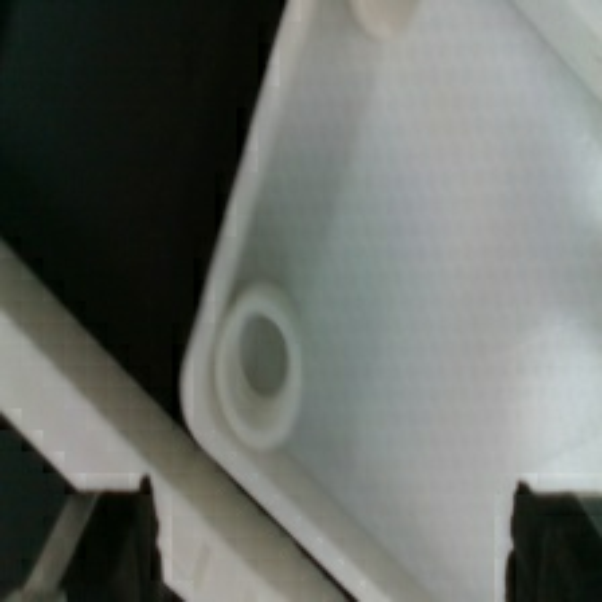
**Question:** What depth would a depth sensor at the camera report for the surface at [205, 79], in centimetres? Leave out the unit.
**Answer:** 18.3

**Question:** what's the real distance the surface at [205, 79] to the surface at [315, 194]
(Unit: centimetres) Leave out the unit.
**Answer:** 5.5

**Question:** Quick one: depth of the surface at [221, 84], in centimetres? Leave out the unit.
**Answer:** 18.3

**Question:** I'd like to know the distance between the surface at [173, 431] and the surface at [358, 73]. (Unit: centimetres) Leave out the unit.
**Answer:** 12.0

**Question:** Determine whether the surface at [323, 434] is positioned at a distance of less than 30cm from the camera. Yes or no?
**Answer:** yes

